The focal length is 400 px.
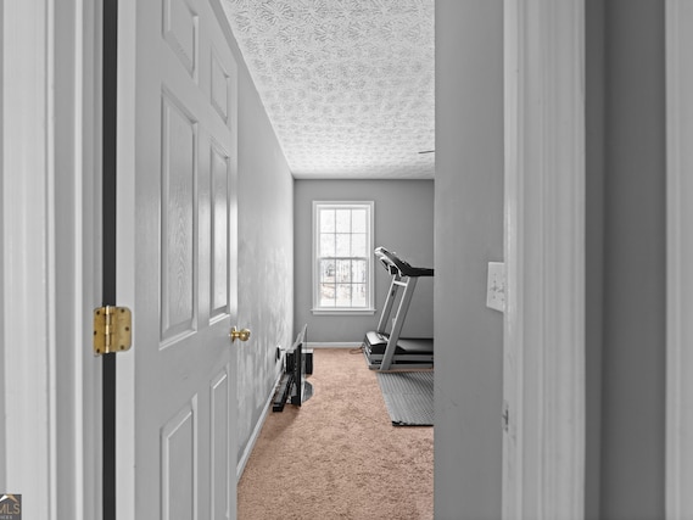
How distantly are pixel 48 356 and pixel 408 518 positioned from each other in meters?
1.85

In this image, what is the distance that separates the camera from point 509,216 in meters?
0.74

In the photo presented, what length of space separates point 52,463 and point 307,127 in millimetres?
3767

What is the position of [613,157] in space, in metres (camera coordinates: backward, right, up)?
(-0.66, 0.43, 0.16)

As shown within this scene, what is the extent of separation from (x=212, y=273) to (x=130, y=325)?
1.67 ft

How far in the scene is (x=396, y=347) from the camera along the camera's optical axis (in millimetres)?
5022

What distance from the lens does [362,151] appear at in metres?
4.92

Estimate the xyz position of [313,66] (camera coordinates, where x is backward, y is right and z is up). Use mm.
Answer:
(-2783, -229, 1336)

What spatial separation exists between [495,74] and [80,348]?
1.07 meters

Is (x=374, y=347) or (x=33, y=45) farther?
(x=374, y=347)

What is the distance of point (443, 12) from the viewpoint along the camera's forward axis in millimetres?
1440

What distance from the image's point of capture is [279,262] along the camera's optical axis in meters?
4.52

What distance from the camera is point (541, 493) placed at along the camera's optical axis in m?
0.67

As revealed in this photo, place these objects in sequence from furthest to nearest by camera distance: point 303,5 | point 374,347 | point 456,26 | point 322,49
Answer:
point 374,347 > point 322,49 > point 303,5 > point 456,26

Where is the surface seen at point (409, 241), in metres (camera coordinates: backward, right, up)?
(-6.45, 1.00, 0.29)

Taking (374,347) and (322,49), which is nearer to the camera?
(322,49)

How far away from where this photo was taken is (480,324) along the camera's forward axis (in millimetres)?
1079

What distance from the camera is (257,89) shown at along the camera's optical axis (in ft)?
10.3

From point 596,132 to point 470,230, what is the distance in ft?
1.67

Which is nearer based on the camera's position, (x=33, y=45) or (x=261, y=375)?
(x=33, y=45)

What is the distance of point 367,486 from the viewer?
2.21 metres

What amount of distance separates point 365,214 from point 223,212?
510 centimetres

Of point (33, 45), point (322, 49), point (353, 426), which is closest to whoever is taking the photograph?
point (33, 45)
